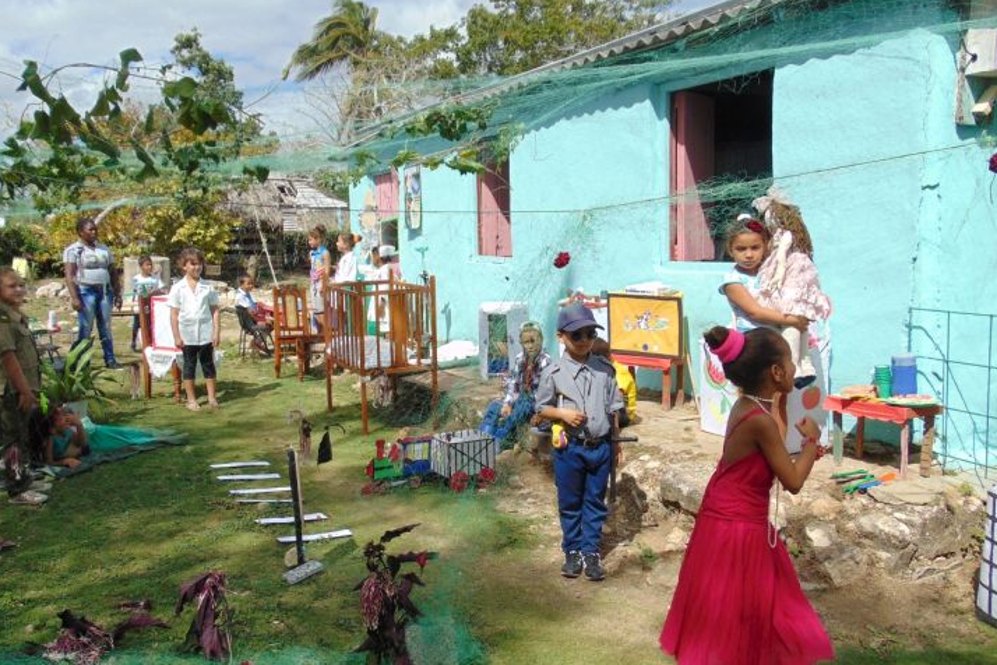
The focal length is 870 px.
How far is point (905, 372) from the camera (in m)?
5.371
